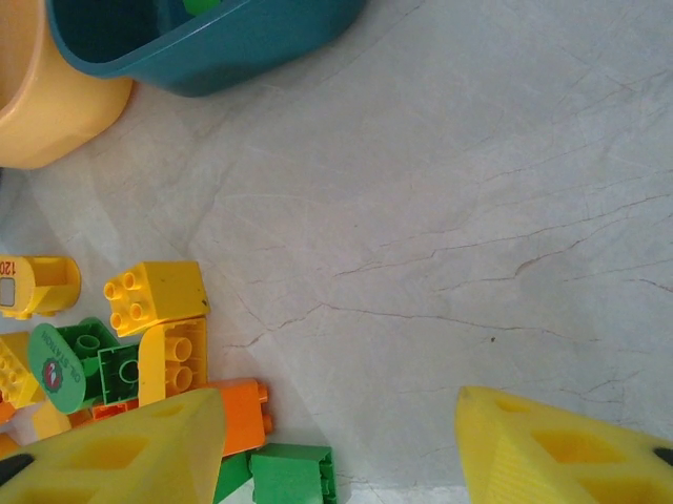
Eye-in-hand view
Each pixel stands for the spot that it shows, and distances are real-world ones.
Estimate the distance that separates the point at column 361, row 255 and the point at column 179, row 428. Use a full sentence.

The point at column 361, row 255 and the point at column 179, row 428 sit about 13.6 centimeters from each other.

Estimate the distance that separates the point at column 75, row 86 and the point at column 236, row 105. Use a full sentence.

The point at column 75, row 86 and the point at column 236, row 105 sit about 9.1 centimeters from each other.

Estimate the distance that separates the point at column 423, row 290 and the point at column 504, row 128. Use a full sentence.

The point at column 423, row 290 and the point at column 504, row 128 sit about 7.6 centimeters from each other.

